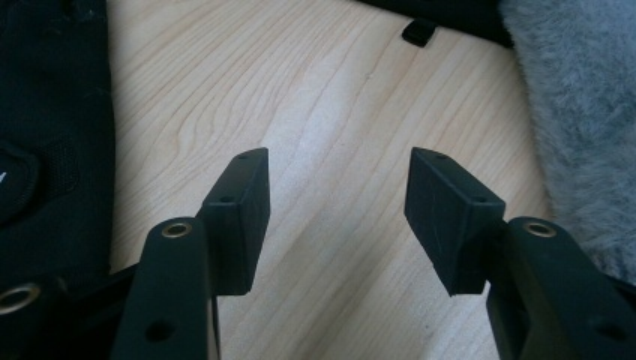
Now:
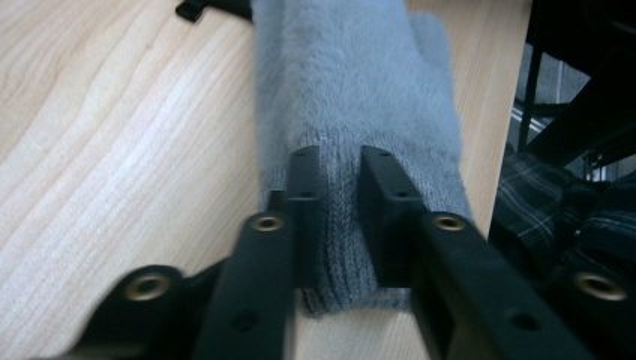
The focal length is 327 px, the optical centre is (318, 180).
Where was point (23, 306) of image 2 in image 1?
out of view
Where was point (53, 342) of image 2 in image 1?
out of view
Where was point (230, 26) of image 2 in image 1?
[464, 48]
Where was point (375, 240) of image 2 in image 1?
on the gripper
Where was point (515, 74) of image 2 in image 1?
out of view
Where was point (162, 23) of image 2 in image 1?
[383, 48]
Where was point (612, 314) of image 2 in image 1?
on the gripper
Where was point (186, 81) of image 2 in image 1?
[414, 119]
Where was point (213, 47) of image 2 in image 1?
[445, 75]
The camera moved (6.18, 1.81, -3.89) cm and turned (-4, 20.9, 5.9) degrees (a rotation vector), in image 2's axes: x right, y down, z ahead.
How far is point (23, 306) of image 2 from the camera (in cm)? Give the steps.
Same point in image 1: out of view, so can't triangulate
Estimated depth ≈ 13.1 cm
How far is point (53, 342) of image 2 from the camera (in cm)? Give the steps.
Same point in image 1: out of view, so can't triangulate
Estimated depth ≈ 12.9 cm
